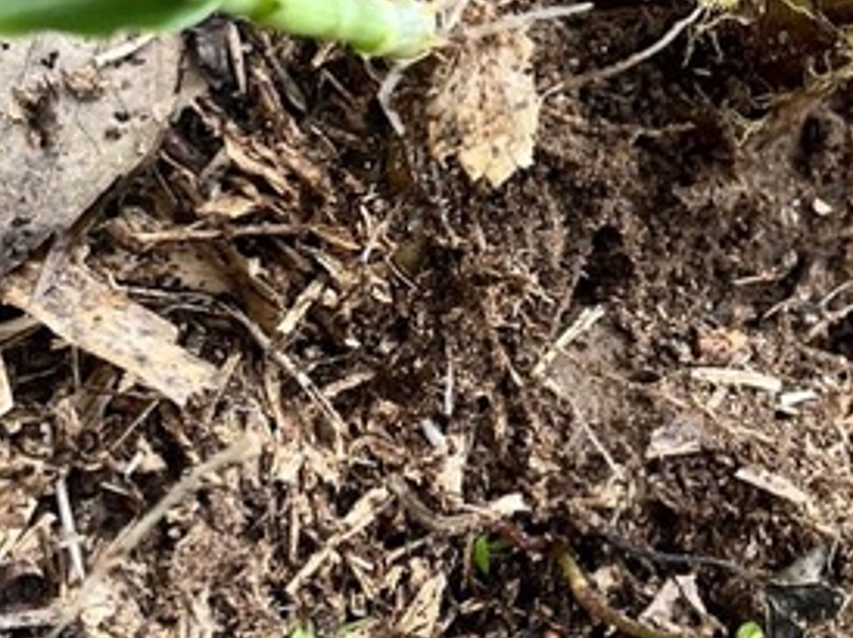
- Checking: how far is the dry leaf fragment located at (x=110, y=328) from my camera right now?
- 368 mm
- Checking: how far is the green stem located at (x=325, y=14) from my camera right now?
- 326 mm
- need width of the dry leaf fragment located at (x=110, y=328)
- 10 mm
- How long is the dry leaf fragment located at (x=110, y=328)?
- 32 mm
